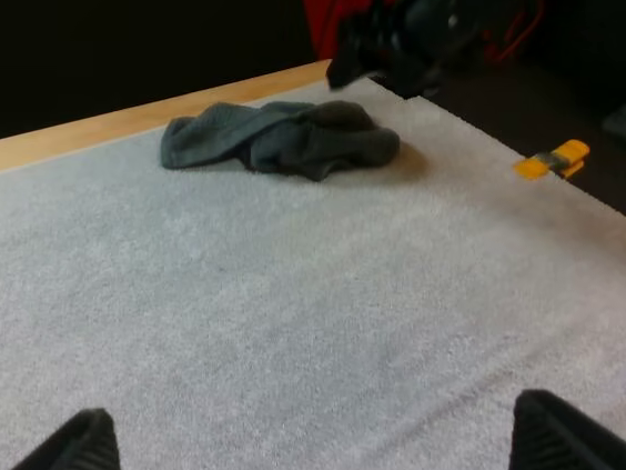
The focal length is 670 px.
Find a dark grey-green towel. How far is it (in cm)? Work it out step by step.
Position in the image: (353, 145)
Endpoints: (161, 144), (398, 139)
Size in the image = sqrt((398 - 161)**2 + (144 - 139)**2) = 237 px
Real size ~ 22.9 cm
Distance = focal length * real size / size in the image = 670 * 22.9 / 237 = 64.7 cm
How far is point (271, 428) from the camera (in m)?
0.409
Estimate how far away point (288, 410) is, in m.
0.421
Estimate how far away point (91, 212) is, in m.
0.545
